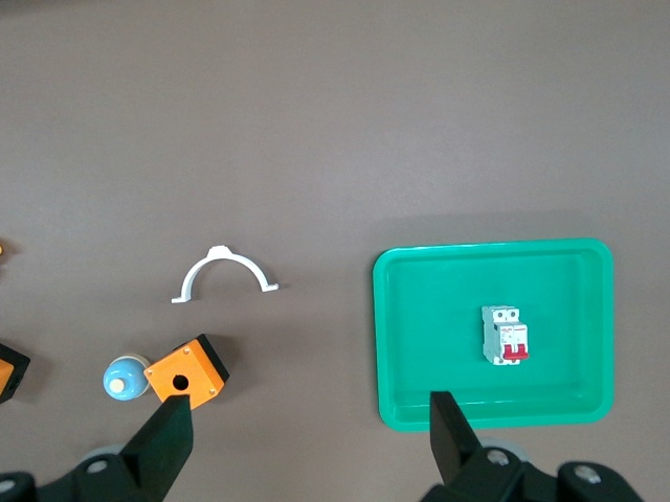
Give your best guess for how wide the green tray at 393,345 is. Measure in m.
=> about 0.332 m
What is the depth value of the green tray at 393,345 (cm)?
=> about 59.0 cm
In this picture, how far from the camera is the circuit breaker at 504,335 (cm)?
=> about 51.9 cm
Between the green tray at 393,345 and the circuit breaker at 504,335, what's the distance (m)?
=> about 0.154 m
